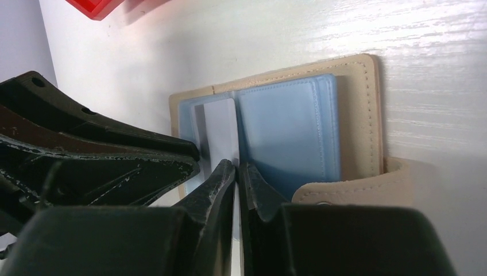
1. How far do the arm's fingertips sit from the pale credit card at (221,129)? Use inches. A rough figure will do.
1 inch
